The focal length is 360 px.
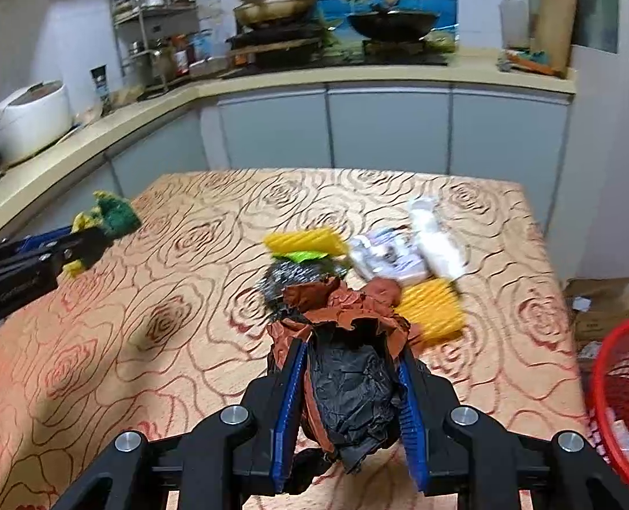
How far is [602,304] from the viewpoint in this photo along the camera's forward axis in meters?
0.797

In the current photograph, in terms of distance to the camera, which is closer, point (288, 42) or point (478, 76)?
point (478, 76)

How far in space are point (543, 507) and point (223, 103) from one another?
119.9 centimetres

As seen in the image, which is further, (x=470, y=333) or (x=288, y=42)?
(x=288, y=42)

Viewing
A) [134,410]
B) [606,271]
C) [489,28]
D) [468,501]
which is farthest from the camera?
[489,28]

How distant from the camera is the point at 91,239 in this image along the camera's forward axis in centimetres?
21.3

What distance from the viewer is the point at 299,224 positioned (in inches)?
17.05

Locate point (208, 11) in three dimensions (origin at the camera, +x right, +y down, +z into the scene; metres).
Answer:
(-0.521, -1.126, 1.314)

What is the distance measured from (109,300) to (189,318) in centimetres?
12.5

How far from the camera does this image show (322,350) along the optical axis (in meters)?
0.115

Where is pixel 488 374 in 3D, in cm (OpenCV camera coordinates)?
(12.8, 8.9, 23.1)

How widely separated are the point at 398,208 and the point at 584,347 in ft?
2.672

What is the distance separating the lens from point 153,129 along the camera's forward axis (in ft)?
2.877

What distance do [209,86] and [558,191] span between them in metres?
1.184

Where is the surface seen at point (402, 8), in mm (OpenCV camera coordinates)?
(264, -811, 931)

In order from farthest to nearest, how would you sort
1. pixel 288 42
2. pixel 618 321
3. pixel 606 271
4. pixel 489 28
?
1. pixel 489 28
2. pixel 288 42
3. pixel 606 271
4. pixel 618 321

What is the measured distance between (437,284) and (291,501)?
0.670ft

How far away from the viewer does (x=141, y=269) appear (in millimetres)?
406

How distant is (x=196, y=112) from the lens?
42.54 inches

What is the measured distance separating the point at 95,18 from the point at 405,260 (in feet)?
4.559

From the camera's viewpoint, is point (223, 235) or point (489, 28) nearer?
point (223, 235)

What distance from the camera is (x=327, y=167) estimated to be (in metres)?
1.114

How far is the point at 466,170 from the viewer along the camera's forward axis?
1.010m
